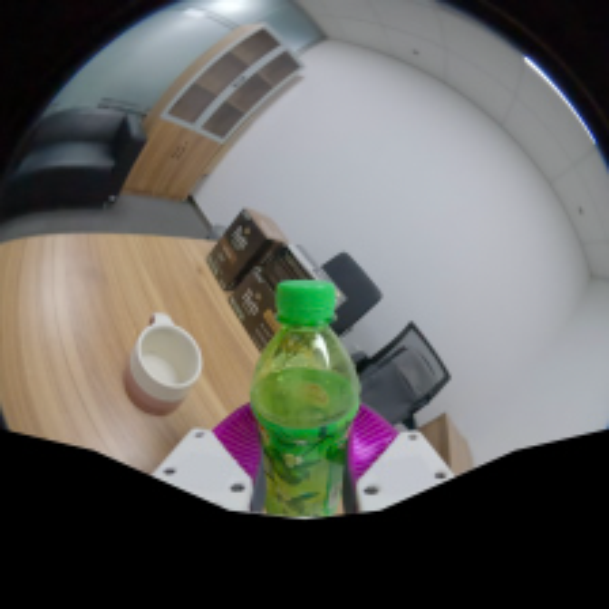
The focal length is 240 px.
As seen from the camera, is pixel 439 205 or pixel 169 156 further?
pixel 169 156

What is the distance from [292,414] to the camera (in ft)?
0.284

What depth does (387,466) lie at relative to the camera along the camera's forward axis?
0.068 metres

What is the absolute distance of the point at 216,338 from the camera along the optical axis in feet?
1.191

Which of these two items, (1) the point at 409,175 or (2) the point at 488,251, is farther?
(1) the point at 409,175

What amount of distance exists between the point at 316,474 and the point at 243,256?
0.390 meters

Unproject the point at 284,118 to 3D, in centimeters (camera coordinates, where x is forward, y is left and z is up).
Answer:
(161.7, 19.4, 163.9)

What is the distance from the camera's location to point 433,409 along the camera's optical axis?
1390mm

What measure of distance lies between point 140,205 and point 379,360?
2106 millimetres

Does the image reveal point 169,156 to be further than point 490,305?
Yes

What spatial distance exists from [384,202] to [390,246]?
29.9 cm

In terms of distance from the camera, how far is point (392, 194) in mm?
1383

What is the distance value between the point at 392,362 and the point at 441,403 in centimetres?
79.8

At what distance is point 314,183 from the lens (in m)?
1.592

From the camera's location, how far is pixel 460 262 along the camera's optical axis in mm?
1255

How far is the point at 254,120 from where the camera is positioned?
1717 mm

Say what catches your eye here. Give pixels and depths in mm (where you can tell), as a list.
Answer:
- wall (463, 191): 1175 mm
- table (69, 314)
- ceiling light (224, 12)

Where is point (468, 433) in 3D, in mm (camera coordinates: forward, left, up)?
(1163, -1148, -919)
